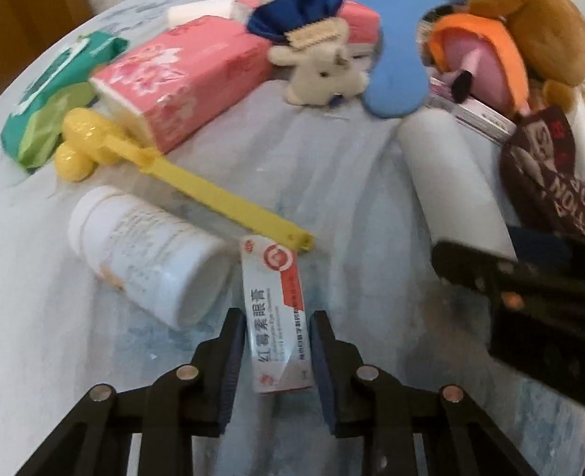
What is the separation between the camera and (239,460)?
0.105m

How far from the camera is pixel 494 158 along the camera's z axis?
0.196 meters

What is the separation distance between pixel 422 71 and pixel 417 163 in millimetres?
105

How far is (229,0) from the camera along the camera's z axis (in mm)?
211

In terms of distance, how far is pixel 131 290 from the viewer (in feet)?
0.353

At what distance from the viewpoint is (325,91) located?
7.12 inches

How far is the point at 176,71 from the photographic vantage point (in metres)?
0.147

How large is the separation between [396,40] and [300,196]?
7.30 inches

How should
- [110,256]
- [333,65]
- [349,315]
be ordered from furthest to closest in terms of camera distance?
[333,65]
[349,315]
[110,256]

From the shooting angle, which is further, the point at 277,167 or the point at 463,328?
the point at 277,167

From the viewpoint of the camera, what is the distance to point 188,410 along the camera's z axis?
0.210 feet

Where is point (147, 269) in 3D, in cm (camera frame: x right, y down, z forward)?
(-5.8, 1.2, 10.5)

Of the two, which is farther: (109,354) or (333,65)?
(333,65)

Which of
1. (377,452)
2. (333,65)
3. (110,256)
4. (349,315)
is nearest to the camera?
(377,452)

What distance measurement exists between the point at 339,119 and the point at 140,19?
36.3 centimetres

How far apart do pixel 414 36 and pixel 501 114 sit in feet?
0.366

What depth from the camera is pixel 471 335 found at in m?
0.136

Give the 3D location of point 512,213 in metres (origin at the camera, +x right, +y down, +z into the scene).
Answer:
(0.165, -0.019, 0.170)

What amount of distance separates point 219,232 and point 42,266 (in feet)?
0.415

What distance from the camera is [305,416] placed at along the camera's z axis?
11.6 centimetres

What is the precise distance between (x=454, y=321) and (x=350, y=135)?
0.134m

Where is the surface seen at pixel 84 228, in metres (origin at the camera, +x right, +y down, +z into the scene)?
(-0.098, -0.005, 0.112)

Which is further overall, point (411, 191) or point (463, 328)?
point (411, 191)
